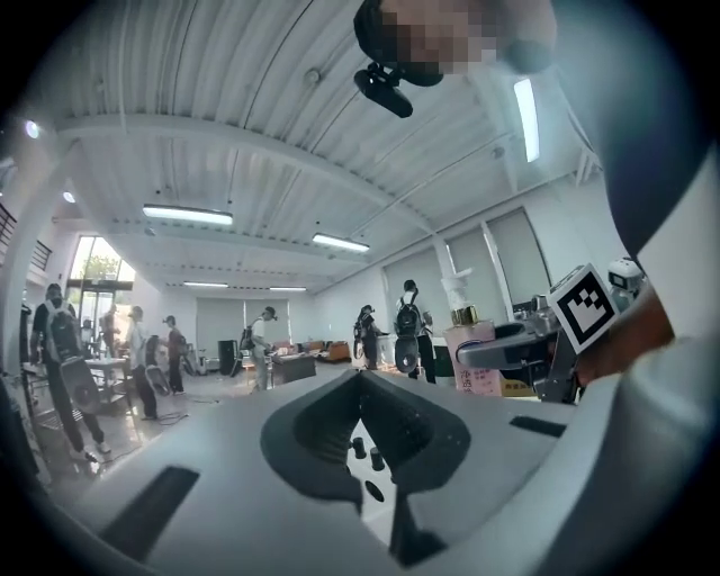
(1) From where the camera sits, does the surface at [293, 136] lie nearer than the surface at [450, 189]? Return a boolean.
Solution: true
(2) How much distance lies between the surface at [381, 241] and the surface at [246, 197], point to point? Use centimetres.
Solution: 300 centimeters
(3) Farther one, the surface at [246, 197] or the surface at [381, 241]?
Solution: the surface at [381, 241]
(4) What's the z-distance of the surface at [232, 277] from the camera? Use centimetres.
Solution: 440 centimeters
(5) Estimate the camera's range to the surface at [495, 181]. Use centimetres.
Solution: 218 centimeters
